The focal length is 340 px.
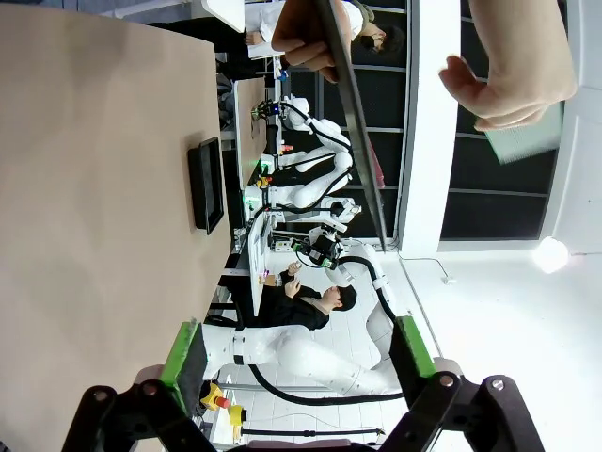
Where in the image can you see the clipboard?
(353, 123)

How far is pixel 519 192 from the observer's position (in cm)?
490.6

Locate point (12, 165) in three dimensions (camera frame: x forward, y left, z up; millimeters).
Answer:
(193, 224, 51)

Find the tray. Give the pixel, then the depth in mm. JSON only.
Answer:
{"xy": [205, 184], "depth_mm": 708}

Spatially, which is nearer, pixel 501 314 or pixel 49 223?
pixel 49 223

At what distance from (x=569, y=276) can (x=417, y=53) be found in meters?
4.312

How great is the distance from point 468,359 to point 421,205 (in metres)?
2.402

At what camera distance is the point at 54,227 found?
252 millimetres

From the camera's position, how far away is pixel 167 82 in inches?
19.70

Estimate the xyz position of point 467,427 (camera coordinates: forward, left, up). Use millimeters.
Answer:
(94, -58, -68)

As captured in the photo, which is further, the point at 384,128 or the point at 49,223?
the point at 384,128

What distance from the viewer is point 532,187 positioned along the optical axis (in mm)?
4862

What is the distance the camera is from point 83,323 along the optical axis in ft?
0.956

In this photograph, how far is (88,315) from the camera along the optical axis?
0.994ft

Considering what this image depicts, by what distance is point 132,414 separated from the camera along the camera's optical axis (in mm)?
86

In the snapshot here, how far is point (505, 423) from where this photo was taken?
78 millimetres

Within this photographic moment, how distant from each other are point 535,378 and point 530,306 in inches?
52.40

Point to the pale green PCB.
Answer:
(522,141)

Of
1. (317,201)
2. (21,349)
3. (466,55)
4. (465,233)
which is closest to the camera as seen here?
(21,349)

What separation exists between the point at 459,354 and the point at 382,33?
324.9cm
